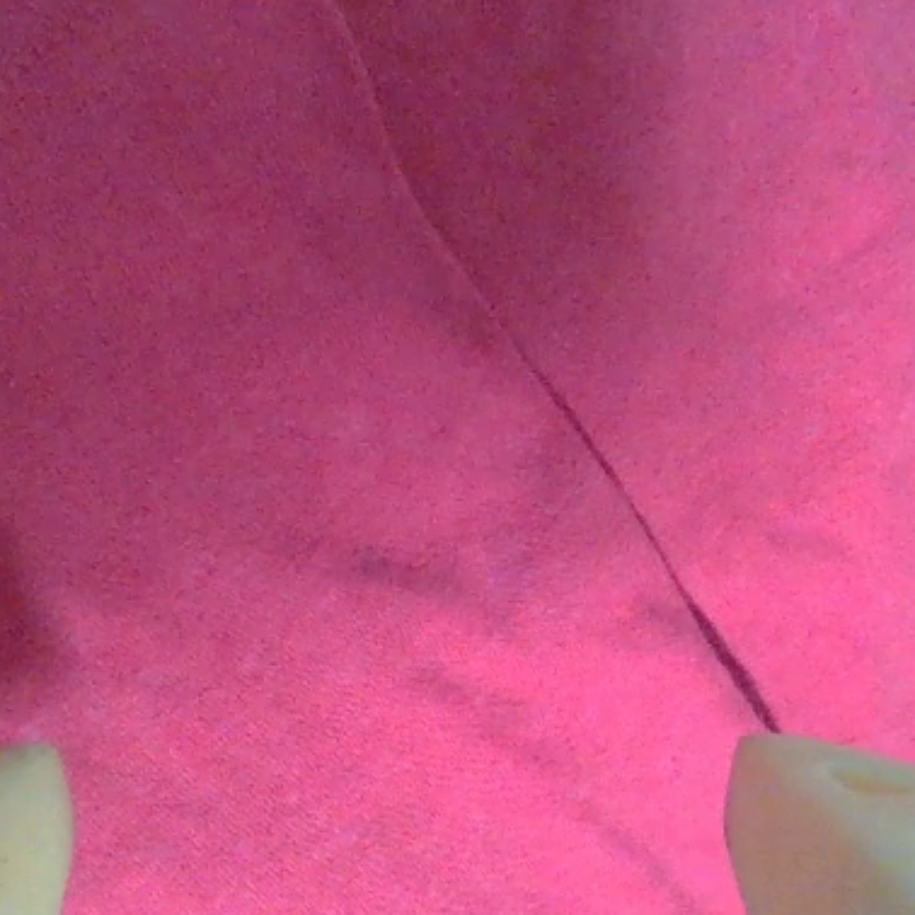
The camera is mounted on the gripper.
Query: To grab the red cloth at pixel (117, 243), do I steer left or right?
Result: The lateral correction needed for the red cloth at pixel (117, 243) is to the left.
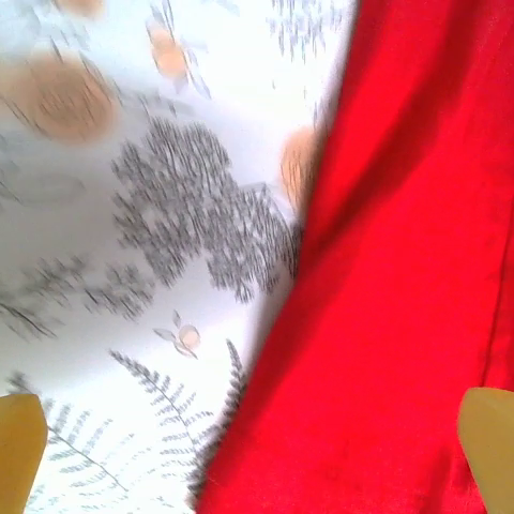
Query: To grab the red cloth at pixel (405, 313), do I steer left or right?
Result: The lateral correction needed for the red cloth at pixel (405, 313) is to the right.
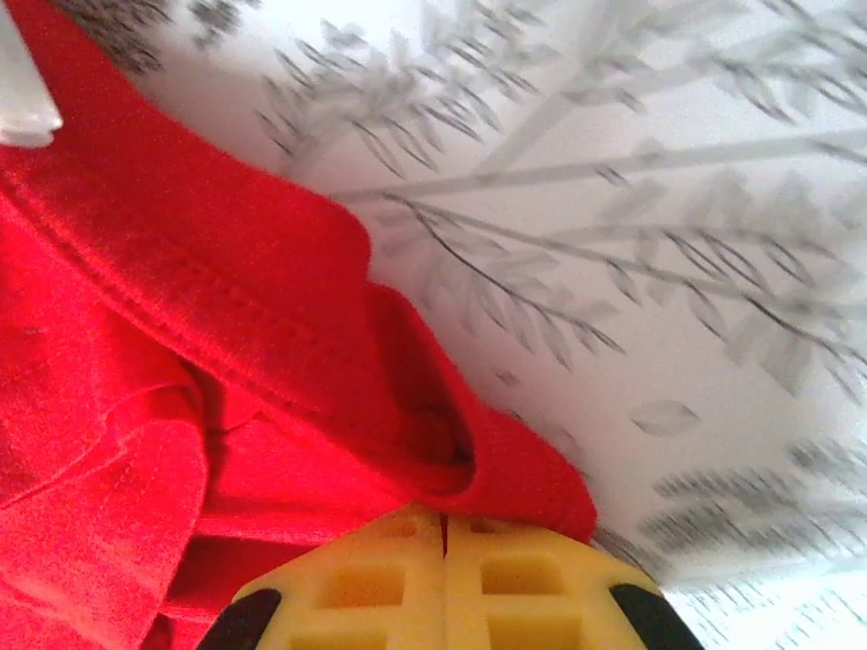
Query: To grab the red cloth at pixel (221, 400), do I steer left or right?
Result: The lateral correction needed for the red cloth at pixel (221, 400) is to the left.
